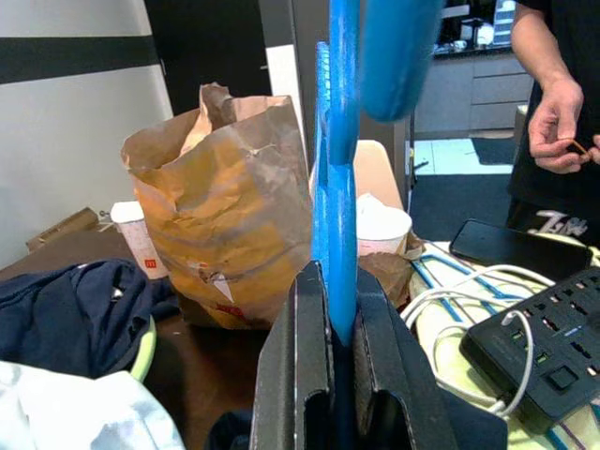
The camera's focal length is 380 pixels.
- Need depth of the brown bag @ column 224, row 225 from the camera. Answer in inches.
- Looks like 14.2in.
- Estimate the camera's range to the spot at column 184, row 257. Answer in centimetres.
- 39.0cm, roughly.
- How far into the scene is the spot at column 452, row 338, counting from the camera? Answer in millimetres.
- The camera is 392mm from the spot at column 452, row 338.
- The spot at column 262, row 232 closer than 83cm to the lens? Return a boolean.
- True
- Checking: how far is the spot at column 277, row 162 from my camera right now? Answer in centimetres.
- That's 40.5cm.
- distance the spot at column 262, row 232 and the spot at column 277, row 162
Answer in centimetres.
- 7.9cm
